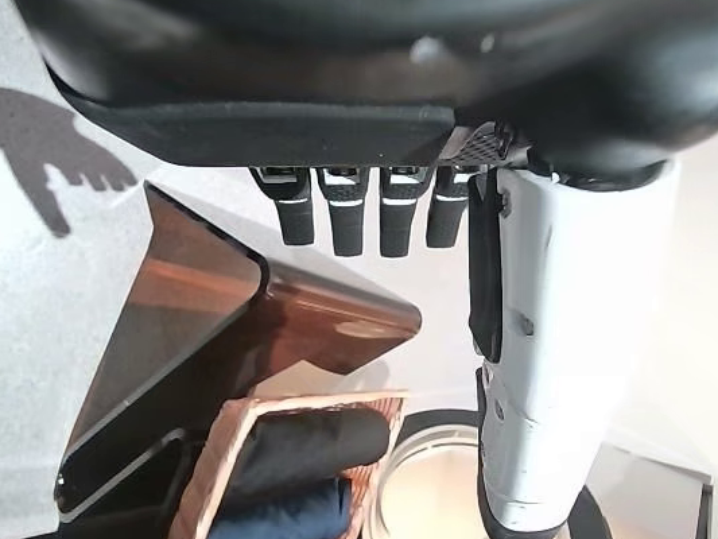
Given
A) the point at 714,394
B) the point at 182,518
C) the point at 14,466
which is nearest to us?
the point at 182,518

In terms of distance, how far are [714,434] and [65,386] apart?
182.7cm

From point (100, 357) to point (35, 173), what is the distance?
24.6 cm

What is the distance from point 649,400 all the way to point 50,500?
1863 millimetres

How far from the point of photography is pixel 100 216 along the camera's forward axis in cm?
61.0

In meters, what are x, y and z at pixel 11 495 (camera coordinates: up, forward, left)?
(-0.280, 0.545, 0.430)

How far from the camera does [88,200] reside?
59.7cm

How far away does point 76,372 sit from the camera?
1.908 ft

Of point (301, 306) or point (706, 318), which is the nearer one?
point (301, 306)

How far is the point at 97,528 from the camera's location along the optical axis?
0.503 m

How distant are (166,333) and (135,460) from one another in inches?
5.29

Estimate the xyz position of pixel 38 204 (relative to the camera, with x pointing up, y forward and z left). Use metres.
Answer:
(0.080, 0.554, 0.394)

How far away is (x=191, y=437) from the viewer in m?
0.385

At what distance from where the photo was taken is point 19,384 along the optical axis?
53.9cm

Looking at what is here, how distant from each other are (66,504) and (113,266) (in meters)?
0.311

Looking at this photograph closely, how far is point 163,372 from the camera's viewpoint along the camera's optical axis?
447 mm

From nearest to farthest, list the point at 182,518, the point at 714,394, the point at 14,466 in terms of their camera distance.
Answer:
1. the point at 182,518
2. the point at 14,466
3. the point at 714,394

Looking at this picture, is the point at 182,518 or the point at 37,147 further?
the point at 37,147

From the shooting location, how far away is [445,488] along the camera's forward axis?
660mm

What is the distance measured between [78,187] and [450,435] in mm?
657

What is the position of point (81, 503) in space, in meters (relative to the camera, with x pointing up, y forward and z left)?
(-0.282, 0.527, 0.333)

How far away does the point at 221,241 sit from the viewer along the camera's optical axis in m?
0.421

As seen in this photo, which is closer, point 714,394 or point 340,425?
point 340,425
